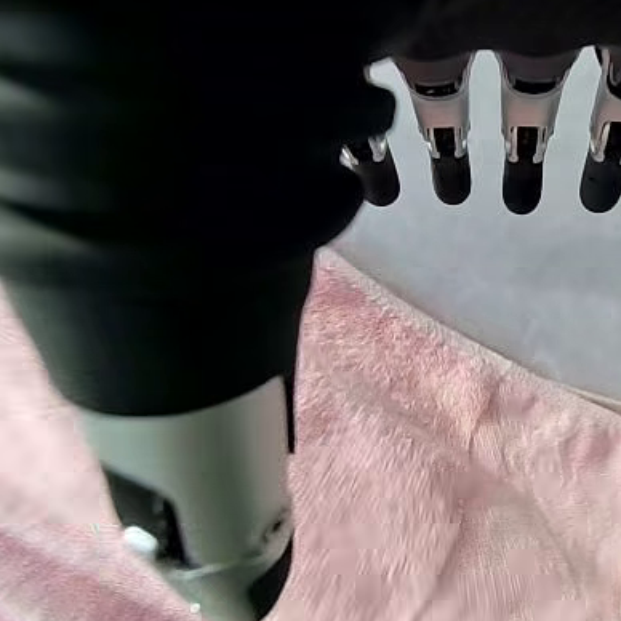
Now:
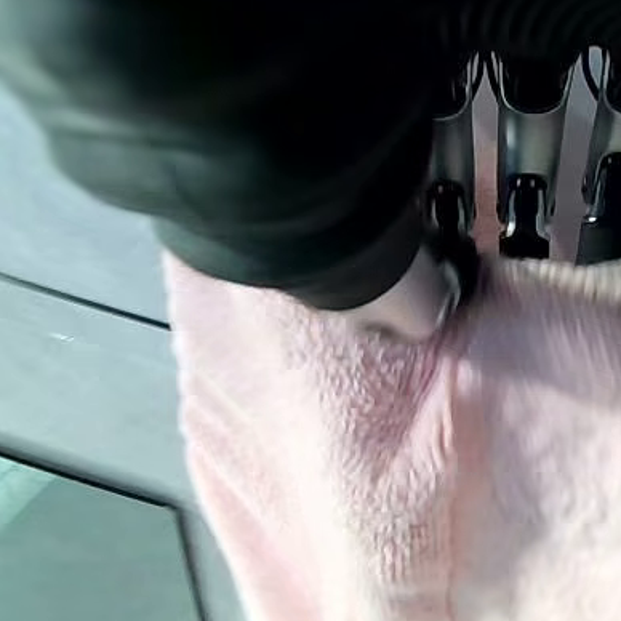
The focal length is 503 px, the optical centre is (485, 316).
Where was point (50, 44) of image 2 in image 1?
moved
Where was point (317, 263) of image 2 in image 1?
on the gripper
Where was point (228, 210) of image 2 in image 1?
on the gripper
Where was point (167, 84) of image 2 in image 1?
on the gripper
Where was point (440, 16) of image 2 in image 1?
on the gripper
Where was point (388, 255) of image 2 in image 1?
on the gripper
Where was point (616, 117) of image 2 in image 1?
on the gripper
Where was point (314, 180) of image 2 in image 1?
on the gripper
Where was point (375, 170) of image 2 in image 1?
on the gripper
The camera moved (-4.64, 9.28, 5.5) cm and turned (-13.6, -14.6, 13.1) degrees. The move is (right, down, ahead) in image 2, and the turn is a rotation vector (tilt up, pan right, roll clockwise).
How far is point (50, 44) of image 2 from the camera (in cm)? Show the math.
Match in image 1: it moved, so can't triangulate
Estimated depth ≈ 4.3 cm
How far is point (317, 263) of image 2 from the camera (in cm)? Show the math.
Match in image 1: it moves with the camera, so can't triangulate
Estimated depth ≈ 7.3 cm
